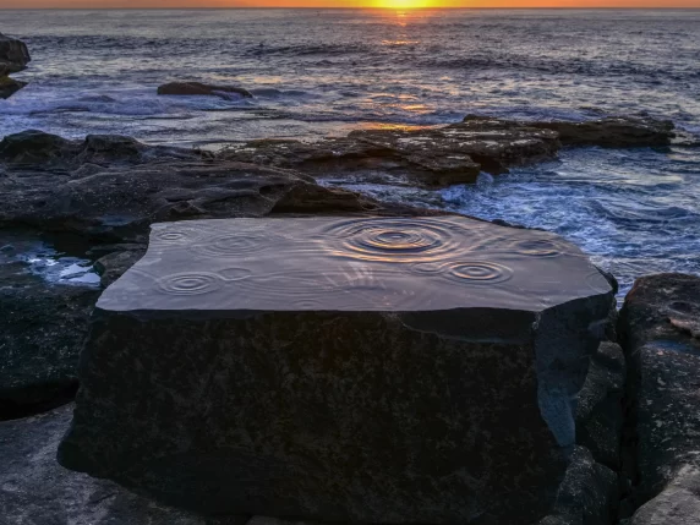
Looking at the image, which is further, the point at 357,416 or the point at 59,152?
the point at 59,152

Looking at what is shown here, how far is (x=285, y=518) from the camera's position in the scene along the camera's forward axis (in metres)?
2.59

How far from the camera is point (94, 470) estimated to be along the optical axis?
260 centimetres

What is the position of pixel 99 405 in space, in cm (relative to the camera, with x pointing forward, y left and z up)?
(251, 83, -48)

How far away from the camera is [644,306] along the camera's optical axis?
3.84 metres

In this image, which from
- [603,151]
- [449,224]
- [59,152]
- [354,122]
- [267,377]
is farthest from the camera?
[354,122]

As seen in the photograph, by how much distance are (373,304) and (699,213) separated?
21.2ft

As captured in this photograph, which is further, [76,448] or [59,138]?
[59,138]

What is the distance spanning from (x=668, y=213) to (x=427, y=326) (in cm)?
627

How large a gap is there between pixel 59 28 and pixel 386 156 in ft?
207

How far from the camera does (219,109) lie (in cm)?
1625

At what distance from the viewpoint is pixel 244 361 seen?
2382 millimetres

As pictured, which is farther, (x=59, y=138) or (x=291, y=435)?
(x=59, y=138)

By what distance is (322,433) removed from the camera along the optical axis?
2.47 m

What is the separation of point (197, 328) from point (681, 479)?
1.69 metres

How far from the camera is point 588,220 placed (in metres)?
7.41

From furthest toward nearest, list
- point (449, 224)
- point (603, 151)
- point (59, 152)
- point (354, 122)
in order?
point (354, 122) > point (603, 151) > point (59, 152) > point (449, 224)

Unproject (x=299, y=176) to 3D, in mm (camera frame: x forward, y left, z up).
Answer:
(6002, 406, 686)

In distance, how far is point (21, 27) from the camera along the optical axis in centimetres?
6941

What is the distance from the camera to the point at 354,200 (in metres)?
5.38

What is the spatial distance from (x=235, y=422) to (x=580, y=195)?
679 centimetres

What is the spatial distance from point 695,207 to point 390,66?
21.7 metres

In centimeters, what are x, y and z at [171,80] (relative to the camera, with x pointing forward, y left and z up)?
(2243, 534, 547)
